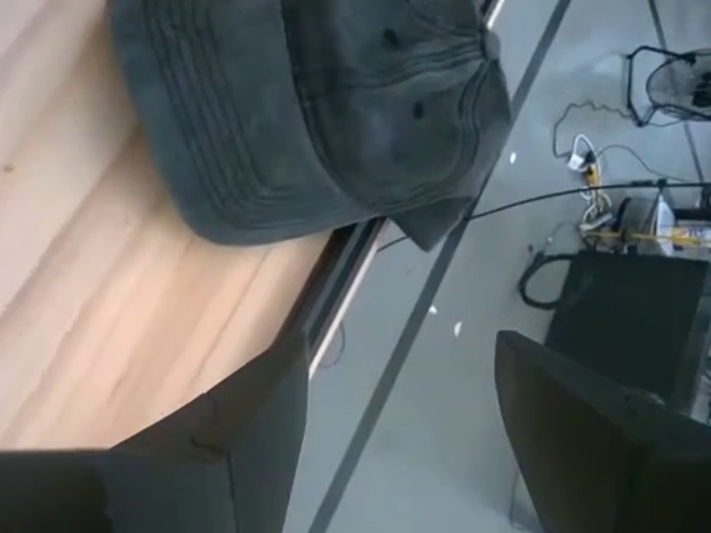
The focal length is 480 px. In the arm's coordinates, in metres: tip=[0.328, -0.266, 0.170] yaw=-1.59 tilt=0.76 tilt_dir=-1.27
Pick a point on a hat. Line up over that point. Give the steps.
Hat: at (323, 104)
Going straight down, the gripper lands at: (142, 268)
Error right in the image ≈ 0.066 m
Error up in the image ≈ 0.079 m
Image right, in the arm's axes = (cos(yaw), sin(yaw)) = (cos(-1.59), sin(-1.59)) = (-0.019, -1.000)
Image up, in the arm's axes = (-sin(yaw), cos(yaw)) = (1.000, -0.019)
Move = error right × image right + error up × image up = 0.066 × (-0.019, -1.000) + 0.079 × (1.000, -0.019) = (0.078, -0.068) m
New position = tip + move = (0.328, -0.266) + (0.078, -0.068) = (0.406, -0.334) m
Distance to move = √(0.078² + (-0.068)²) = 0.103 m
Lined up already (within 0.02 m)? 0.103 ≥ 0.02, so no
